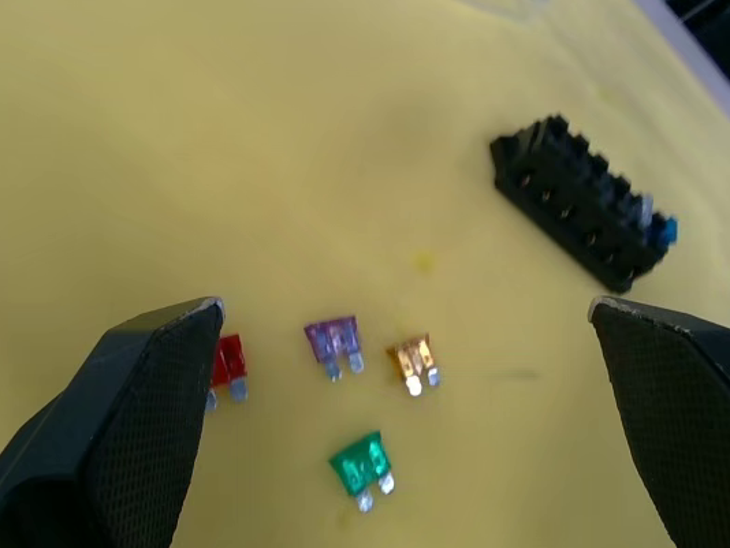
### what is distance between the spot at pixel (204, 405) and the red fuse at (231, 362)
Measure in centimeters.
5.8cm

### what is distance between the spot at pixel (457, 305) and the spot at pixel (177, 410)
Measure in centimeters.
15.2cm

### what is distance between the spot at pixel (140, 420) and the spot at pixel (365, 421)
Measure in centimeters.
11.2cm

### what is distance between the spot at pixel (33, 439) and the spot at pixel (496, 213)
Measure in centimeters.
23.0cm

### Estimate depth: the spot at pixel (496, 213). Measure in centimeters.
26.0cm

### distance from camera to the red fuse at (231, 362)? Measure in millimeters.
150mm

